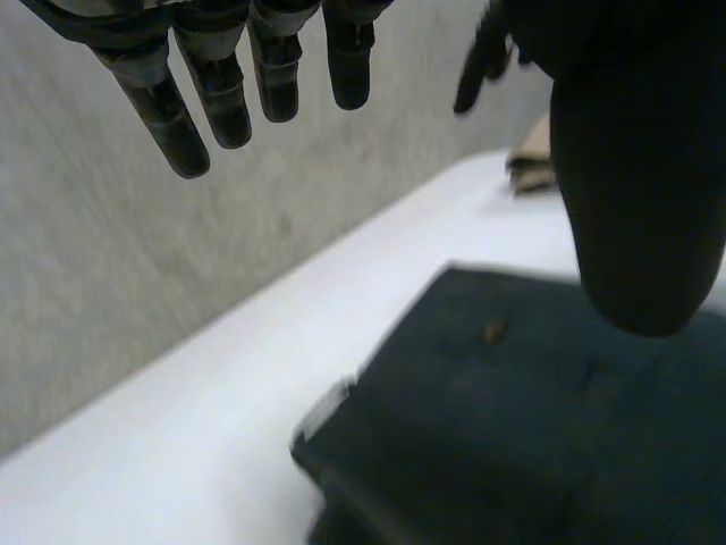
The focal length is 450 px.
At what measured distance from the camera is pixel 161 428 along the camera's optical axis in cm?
44.4

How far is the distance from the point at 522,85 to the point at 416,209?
0.53 metres

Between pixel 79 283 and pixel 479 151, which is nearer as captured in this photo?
pixel 79 283

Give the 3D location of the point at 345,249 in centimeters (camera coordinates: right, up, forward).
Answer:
(-3.0, 4.4, 72.4)

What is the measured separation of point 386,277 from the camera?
0.55m

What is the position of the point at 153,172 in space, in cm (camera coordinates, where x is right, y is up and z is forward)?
(-28.8, 14.3, 60.7)

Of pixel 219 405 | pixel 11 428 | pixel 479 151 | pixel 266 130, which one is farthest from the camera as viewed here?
pixel 479 151

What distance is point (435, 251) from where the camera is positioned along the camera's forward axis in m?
0.56

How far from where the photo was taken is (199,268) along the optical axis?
654 mm

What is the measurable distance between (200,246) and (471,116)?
0.64m

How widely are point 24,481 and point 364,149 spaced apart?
666 millimetres

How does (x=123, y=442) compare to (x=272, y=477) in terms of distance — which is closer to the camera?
(x=272, y=477)

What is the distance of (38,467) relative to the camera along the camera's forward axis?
1.585ft

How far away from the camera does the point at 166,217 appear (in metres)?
0.62

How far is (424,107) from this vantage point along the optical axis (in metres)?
0.88

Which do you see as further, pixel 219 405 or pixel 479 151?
pixel 479 151

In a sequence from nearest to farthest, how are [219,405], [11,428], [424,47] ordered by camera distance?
[219,405], [11,428], [424,47]

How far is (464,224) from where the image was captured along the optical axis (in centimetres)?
59.9

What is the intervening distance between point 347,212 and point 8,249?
48.5cm

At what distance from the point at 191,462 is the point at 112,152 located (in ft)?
1.38

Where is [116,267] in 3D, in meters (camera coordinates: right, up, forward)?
(-0.331, 0.012, 0.591)

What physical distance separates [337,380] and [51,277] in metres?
0.41

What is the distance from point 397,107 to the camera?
2.753 feet
